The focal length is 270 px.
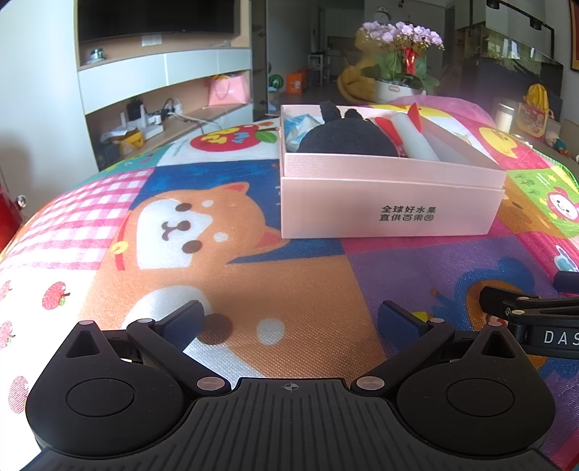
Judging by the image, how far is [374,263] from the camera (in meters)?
0.189

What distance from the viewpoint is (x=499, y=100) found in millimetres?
1433

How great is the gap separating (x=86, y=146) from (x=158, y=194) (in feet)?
3.103

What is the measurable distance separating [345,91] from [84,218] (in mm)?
1974

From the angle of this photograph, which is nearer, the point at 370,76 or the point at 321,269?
the point at 321,269

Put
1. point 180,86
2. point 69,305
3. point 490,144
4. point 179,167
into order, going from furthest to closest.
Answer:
point 180,86, point 490,144, point 179,167, point 69,305

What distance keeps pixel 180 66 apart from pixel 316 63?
452.2 centimetres

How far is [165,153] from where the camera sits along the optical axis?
14.25 inches

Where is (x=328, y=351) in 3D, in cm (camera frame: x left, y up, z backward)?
(-2.1, -6.0, -13.6)

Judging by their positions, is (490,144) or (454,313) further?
(490,144)

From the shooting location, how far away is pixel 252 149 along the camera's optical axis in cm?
36.0

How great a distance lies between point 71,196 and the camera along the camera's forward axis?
29.0 cm

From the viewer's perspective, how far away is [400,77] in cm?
101.7

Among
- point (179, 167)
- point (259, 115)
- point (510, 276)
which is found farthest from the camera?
point (259, 115)

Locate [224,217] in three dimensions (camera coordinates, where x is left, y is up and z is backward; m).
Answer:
(0.058, 0.020, -0.236)

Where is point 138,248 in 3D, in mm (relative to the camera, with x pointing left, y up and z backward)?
(127, -7, -202)

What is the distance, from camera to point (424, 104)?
70.5 centimetres

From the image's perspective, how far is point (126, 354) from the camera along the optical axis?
0.079 meters

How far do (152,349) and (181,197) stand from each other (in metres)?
0.220

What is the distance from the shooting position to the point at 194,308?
128 mm

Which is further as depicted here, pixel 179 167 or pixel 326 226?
pixel 179 167

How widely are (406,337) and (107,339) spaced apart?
4.62 inches

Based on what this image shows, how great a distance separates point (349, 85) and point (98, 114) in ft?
5.384
